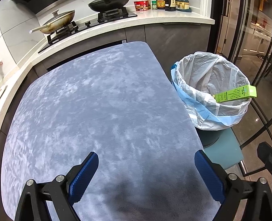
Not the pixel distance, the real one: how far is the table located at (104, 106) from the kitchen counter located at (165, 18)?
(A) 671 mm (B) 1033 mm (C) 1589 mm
(A)
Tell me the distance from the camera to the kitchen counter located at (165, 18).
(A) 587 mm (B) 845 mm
(A)
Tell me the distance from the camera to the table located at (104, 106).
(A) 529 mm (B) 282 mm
(B)
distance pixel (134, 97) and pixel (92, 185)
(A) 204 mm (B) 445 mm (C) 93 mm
(A)
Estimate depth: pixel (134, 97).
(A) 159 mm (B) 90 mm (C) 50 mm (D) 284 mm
(D)
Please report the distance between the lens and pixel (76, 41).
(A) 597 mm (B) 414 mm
(A)
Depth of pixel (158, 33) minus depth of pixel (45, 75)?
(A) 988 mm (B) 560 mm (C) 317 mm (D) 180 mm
(D)
